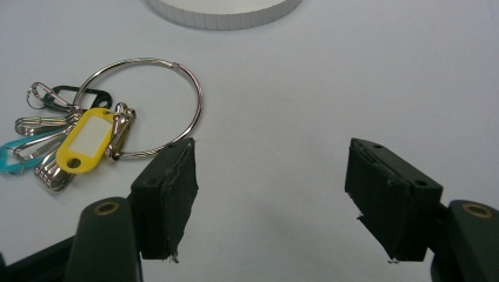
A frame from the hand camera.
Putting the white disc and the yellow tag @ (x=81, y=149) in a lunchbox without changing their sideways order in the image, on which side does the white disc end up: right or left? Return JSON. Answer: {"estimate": "right"}
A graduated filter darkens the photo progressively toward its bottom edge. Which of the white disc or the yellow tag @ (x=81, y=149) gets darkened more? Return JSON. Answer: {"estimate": "the yellow tag"}
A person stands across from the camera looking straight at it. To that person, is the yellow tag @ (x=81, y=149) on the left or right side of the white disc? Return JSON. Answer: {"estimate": "right"}
